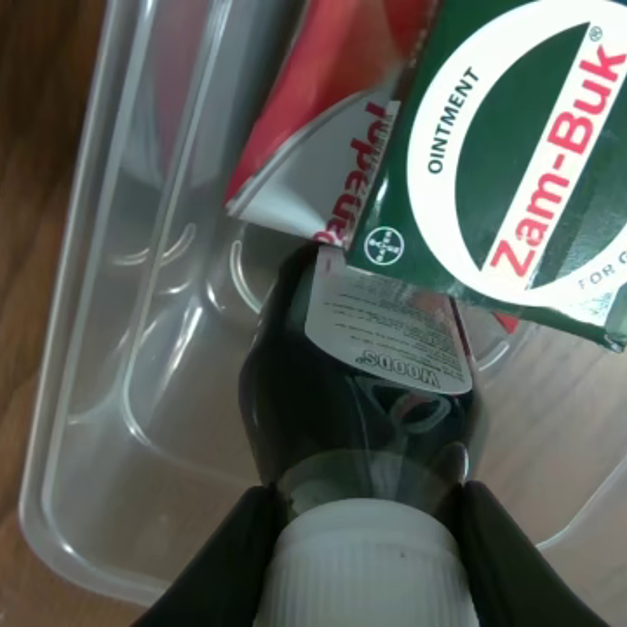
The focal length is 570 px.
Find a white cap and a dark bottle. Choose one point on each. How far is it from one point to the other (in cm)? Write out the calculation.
White cap: pixel (364, 566), depth ≈ 7.1 cm
Dark bottle: pixel (356, 391), depth ≈ 9.8 cm
Gap in the image plane ≈ 1.9 cm
Depth gap = 9.8 - 7.1 = 2.7 cm
Total distance = √(gap in the image plane² + depth gap²) = √(1.9² + 2.7²) = 3.3 cm
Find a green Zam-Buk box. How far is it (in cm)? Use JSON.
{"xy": [577, 96], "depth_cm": 10.1}
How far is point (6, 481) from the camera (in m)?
0.23
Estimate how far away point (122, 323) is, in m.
0.20
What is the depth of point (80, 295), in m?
0.19
